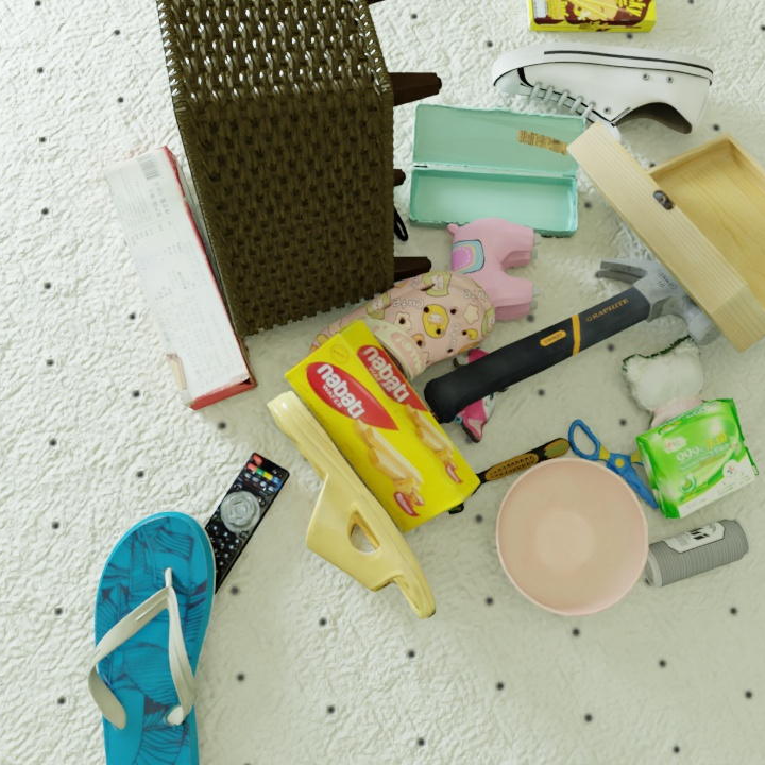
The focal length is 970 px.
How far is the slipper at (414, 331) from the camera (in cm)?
96.4
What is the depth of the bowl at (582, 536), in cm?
96.8
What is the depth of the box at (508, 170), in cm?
106.6
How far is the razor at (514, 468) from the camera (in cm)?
100.6
